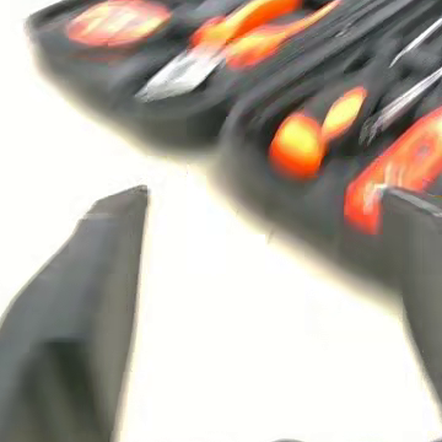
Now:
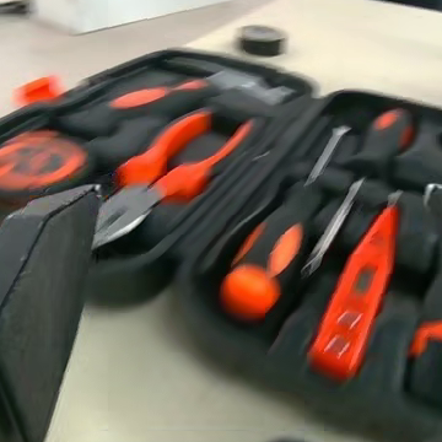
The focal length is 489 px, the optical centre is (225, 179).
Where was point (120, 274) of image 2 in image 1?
[176, 120]
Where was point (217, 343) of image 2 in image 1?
[254, 184]
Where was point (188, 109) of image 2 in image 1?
out of view
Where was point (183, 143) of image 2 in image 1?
[265, 15]
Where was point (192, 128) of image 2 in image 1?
[277, 3]
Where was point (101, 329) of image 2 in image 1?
[156, 171]
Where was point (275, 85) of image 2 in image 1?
out of view
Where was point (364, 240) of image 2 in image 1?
[437, 115]
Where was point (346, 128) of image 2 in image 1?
out of view
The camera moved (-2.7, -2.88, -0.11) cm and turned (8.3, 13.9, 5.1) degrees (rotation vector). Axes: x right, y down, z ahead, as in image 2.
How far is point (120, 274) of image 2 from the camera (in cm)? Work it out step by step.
In image 1: (176, 120)
Lens distortion: small
Without the rotation = (176, 120) rotated by (-8.3, -13.9, -5.1) degrees = (49, 200)
Disparity in y = 200 − 274 = -74 px
Pixels from centre = 200 − 179 = 21 px
Depth = (focal length × move down − pixels from centre × move ahead) / disparity = (489 × (-2.88) − 21 × (-0.11)) / (-74) = (-1408.32 − (-2.31)) / (-74) = -1406.01 / (-74) = 19.0 cm
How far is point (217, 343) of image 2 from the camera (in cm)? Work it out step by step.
In image 1: (254, 184)
Lens distortion: small
Without the rotation = (254, 184) rotated by (-8.3, -13.9, -5.1) degrees = (137, 259)
Disparity in y = 259 − 343 = -84 px
Pixels from centre = 259 − 179 = 80 px
Depth = (focal length × move down − pixels from centre × move ahead) / disparity = (489 × (-2.88) − 80 × (-0.11)) / (-84) = (-1408.32 − (-8.8)) / (-84) = -1399.52 / (-84) = 16.7 cm
